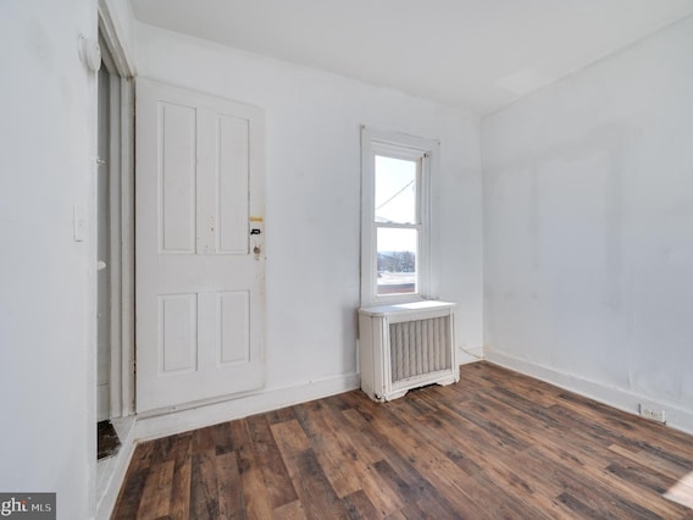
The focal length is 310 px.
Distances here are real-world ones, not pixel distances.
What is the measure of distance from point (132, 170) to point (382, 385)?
237 centimetres

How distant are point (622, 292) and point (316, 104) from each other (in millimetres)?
2900

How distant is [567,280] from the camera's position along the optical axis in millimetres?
2679

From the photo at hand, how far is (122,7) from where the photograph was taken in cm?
187

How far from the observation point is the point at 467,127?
136 inches

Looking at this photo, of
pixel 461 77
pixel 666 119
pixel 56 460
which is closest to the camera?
pixel 56 460

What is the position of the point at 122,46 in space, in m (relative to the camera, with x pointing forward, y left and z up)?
(1.86, 1.28, 1.22)

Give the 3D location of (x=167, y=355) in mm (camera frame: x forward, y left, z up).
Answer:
(2152, 1187, -641)

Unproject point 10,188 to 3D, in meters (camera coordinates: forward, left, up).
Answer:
(0.82, 0.83, 0.18)

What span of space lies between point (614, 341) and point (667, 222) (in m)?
0.96

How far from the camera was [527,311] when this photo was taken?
3.04 m

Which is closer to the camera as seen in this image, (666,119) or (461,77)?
(666,119)

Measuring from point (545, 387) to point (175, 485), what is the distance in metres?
2.88

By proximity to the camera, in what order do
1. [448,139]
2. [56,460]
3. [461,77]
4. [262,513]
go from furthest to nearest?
1. [448,139]
2. [461,77]
3. [262,513]
4. [56,460]

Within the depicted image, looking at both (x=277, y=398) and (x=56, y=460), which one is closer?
(x=56, y=460)

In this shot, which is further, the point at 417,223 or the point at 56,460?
the point at 417,223

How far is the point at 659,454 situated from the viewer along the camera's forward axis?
5.72 feet

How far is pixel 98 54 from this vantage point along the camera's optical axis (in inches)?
52.3

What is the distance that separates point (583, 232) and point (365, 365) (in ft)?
7.20

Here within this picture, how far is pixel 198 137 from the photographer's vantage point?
88.2 inches

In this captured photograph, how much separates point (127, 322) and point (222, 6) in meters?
2.12

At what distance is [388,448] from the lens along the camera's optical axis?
6.28 ft

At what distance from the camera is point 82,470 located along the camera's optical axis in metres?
1.24
